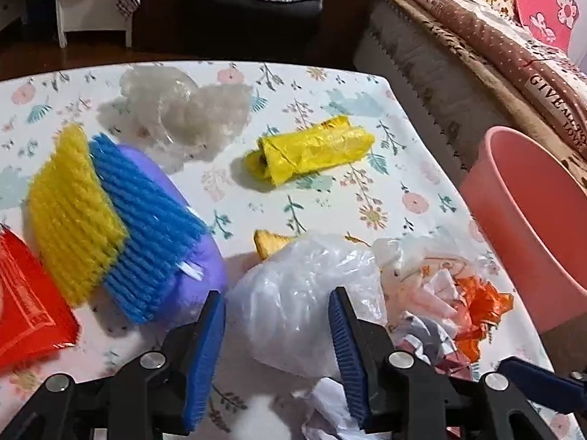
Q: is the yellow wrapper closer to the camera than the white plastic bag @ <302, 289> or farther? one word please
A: farther
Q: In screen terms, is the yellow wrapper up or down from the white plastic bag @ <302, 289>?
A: up
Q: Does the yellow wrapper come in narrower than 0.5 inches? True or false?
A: false
